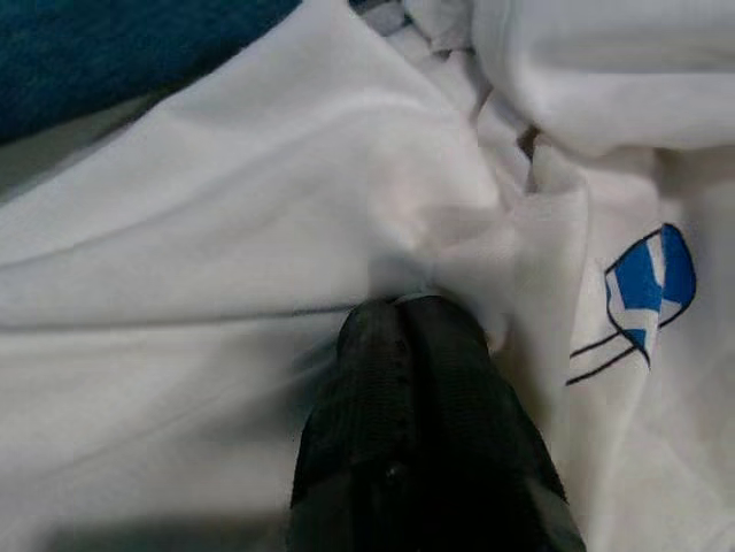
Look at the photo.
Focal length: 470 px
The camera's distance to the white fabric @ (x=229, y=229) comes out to 0.088 m.
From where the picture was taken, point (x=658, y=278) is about 0.106 m away.
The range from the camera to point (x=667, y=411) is 0.097 m.
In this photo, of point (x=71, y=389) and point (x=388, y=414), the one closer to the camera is point (x=388, y=414).
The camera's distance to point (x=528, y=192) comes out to 0.099 m.
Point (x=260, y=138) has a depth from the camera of 0.086 m.
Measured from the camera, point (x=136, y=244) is 0.085 m away.
